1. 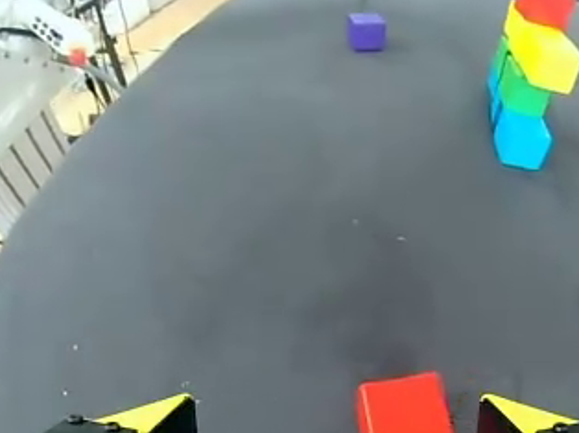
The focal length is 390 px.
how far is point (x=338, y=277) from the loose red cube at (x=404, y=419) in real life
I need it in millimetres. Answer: 86
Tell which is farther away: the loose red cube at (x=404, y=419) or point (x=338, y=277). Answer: point (x=338, y=277)
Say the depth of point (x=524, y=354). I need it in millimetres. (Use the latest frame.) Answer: 151
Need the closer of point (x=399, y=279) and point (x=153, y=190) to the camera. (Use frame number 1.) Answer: point (x=399, y=279)
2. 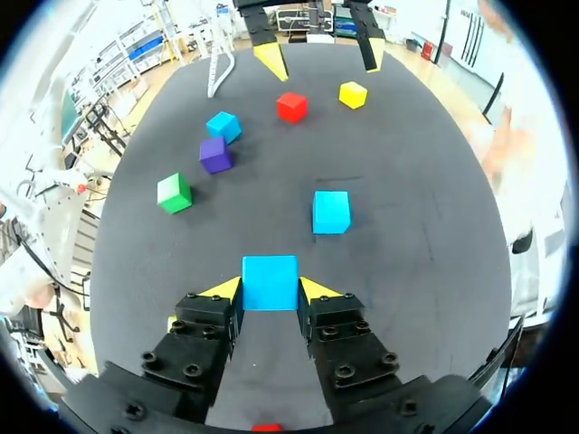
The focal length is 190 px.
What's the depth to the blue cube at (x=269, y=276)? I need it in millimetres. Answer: 98
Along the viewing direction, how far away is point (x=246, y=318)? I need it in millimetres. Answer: 152
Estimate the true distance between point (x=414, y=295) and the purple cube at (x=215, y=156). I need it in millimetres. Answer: 256
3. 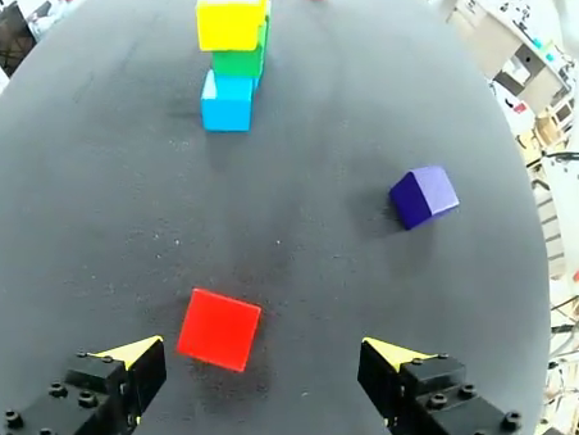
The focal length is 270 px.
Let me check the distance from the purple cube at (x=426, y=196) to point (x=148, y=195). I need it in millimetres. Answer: 169
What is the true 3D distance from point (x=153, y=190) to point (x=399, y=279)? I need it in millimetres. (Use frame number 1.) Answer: 163
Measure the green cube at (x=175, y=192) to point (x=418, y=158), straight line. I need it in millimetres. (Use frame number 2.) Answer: 304
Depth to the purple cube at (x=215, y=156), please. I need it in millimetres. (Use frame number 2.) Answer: 195
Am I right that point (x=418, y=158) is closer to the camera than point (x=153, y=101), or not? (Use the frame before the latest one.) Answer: Yes.
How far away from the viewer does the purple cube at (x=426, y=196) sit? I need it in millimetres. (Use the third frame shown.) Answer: 148
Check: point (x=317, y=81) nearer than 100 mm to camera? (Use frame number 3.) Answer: No.
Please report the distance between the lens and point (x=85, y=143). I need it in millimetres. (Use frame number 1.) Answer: 299
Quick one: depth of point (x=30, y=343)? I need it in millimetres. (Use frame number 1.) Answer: 181
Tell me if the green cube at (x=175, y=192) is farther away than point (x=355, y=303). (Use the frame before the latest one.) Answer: Yes.
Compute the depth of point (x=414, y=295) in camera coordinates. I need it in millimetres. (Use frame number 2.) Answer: 139
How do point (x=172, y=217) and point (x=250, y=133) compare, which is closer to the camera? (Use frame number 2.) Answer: point (x=172, y=217)
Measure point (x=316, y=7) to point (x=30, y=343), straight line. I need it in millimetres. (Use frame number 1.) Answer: 455
